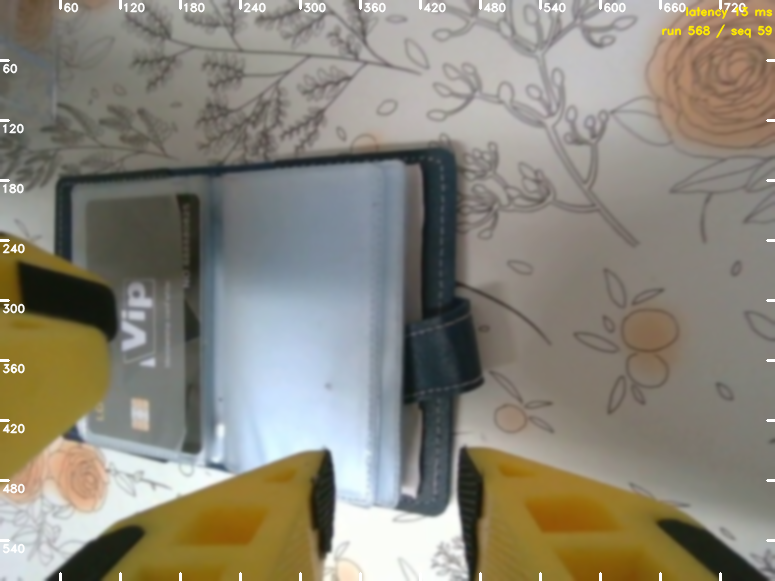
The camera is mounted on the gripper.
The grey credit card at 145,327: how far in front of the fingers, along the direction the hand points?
2.8 inches forward.
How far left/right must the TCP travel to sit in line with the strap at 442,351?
Around 0.5 inches right.
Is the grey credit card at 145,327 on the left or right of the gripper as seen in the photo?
Left, judging by the image.
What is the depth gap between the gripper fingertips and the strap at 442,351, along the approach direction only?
Estimated 1.5 inches.
